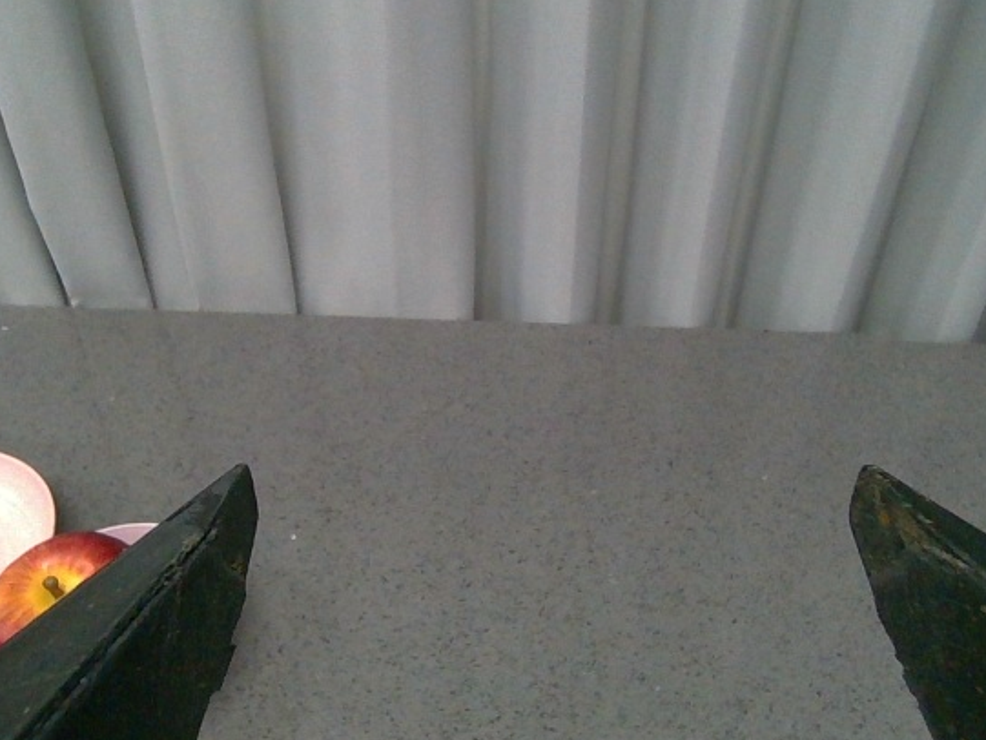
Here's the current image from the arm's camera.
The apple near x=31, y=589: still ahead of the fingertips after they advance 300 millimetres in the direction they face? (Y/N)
N
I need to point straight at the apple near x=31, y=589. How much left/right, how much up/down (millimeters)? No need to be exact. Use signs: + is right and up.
(-209, -196)
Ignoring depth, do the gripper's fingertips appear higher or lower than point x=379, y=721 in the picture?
higher
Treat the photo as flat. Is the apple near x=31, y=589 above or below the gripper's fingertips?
below
